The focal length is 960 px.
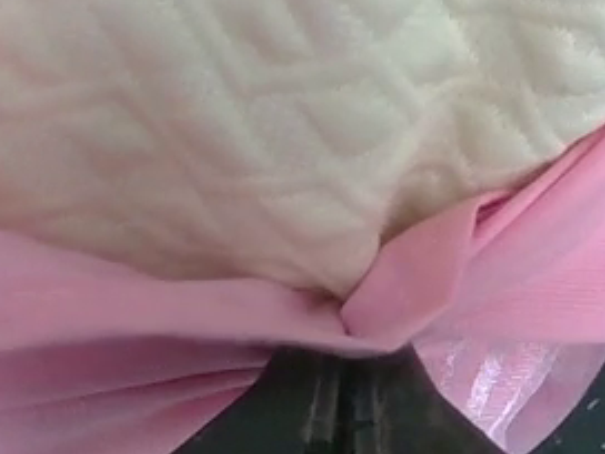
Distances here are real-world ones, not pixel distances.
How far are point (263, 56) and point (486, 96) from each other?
0.090ft

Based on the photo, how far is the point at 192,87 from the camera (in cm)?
11.2

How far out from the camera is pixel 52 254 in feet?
0.418

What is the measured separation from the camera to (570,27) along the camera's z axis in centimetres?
10.7

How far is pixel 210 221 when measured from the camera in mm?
123

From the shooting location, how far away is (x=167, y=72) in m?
0.111

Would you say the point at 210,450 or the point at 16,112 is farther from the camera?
the point at 16,112

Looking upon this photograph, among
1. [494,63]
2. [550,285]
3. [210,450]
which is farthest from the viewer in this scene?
[550,285]

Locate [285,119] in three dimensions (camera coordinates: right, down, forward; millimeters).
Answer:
(-2, -13, 113)

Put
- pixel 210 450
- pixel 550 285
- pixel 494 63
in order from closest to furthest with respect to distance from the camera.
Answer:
pixel 210 450, pixel 494 63, pixel 550 285

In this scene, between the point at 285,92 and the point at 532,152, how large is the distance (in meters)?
0.033

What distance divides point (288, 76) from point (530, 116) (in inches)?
1.20

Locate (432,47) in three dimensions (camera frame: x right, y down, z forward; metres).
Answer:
(0.015, -0.020, 0.109)

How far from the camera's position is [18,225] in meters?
0.126

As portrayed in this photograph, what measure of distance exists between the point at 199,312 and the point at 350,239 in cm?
2.2

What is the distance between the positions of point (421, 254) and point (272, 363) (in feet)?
0.079

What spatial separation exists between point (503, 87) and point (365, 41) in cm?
1.9

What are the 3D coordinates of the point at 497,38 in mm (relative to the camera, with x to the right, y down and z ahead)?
(23, -22, 109)

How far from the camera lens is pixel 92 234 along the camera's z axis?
12.6 centimetres

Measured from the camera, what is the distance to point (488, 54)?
11.1 cm

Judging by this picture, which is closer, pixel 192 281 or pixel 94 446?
pixel 192 281

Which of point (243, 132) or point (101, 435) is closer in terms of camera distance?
point (243, 132)

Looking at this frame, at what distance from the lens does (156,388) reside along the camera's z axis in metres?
0.145
